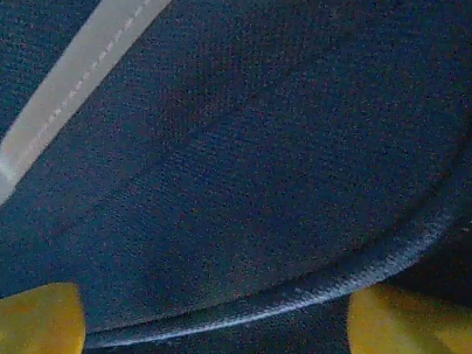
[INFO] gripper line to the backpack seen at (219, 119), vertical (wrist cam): up 34 mm
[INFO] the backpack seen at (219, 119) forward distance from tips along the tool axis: 17 mm
